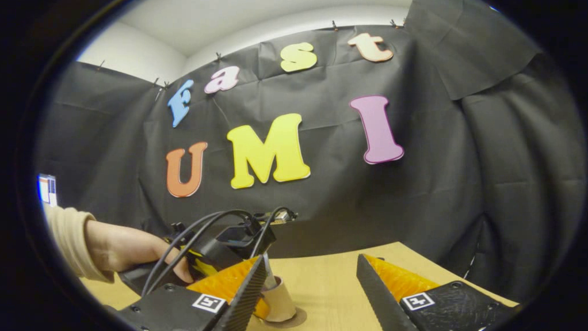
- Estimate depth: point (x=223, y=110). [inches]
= 36.3
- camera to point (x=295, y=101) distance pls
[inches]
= 31.7
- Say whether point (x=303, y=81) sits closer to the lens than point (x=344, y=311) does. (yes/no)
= No
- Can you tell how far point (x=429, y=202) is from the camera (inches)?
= 20.6
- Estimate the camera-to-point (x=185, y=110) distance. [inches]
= 41.0
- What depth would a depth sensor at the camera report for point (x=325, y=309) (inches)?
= 10.7
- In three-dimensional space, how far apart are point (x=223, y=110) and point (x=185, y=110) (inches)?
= 15.0
